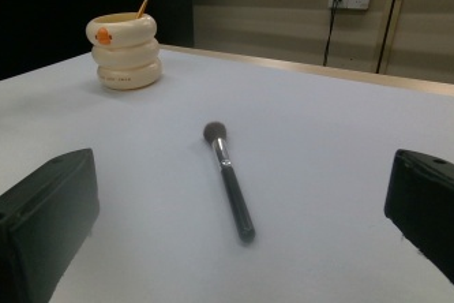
Input: How much distance lies between the black makeup brush at (229,178) and the cream ringed holder at (126,51), point to point?
Output: 27.3 centimetres.
Input: gripper aperture needed for the cream ringed holder at (126,51)?
Output: 9.7 centimetres.
